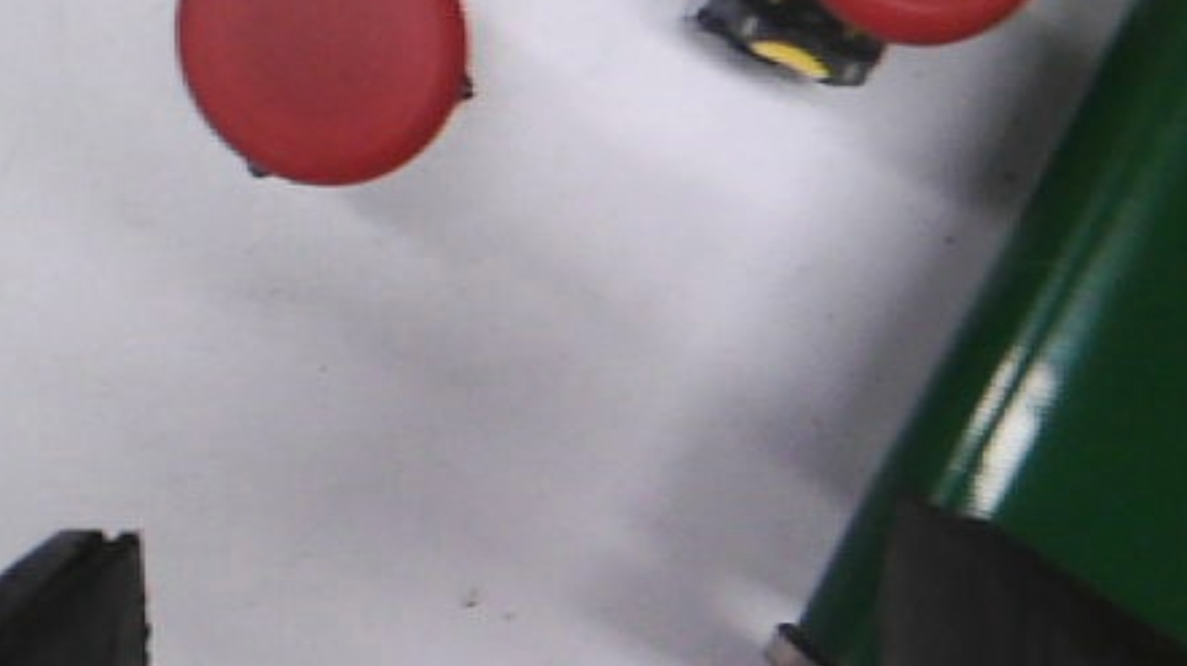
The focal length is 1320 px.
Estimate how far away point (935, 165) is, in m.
0.258
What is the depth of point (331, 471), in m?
0.257
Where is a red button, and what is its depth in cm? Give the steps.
Position in the image: (323, 36)
Opposite edges: (178, 38), (465, 38)
Span in pixels = 465 − 178 = 287 px
Physical span ≈ 3.8 cm
Distance from the camera = focal length × physical span ÷ span in pixels = 1320 × 3.8 ÷ 287 = 17.5 cm
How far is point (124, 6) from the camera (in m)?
0.246
